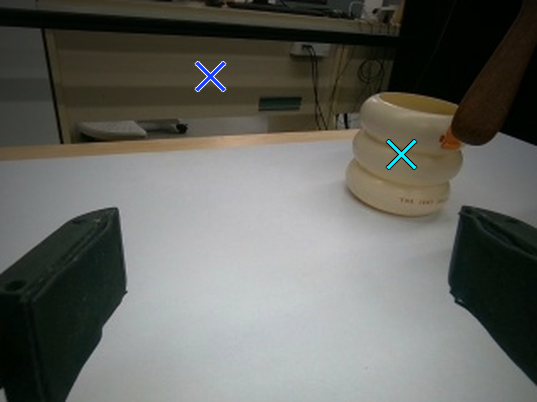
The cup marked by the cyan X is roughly 9.8 centimeters across.
